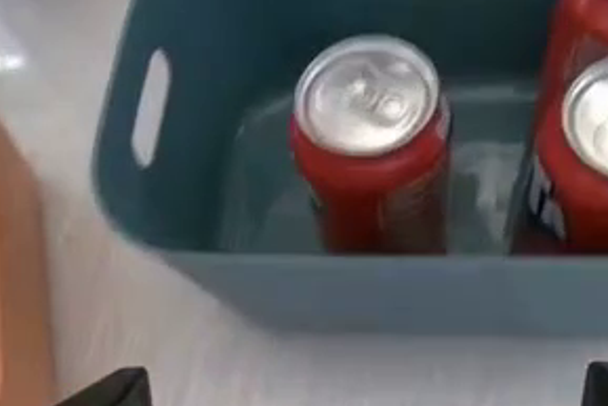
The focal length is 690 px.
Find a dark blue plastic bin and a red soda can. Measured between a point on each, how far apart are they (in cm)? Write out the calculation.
Dark blue plastic bin: at (211, 207), depth: about 37.7 cm
Red soda can: at (369, 104), depth: about 26.0 cm
Offset across the image: about 8.1 cm
Depth offset = 37.7 - 26.0 = 11.7 cm
Total distance = sqrt(offset across the image^2 + depth offset^2) = sqrt(8.1^2 + 11.7^2) = 14.2 cm
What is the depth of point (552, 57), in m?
0.313
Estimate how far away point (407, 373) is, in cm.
34.8
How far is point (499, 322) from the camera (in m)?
0.316
